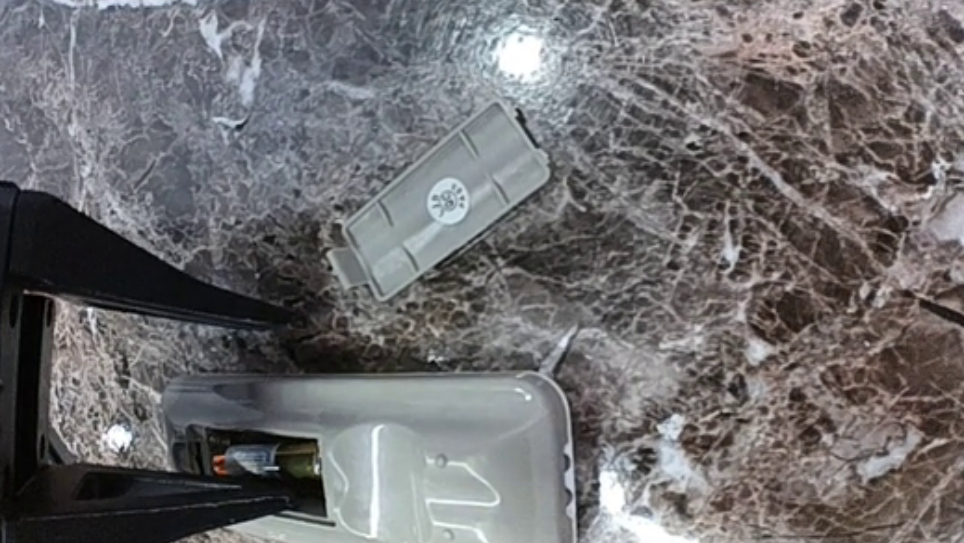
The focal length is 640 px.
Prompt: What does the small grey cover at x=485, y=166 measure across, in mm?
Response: Somewhere near 24 mm.

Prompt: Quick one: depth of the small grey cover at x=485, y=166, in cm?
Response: That's 15 cm.

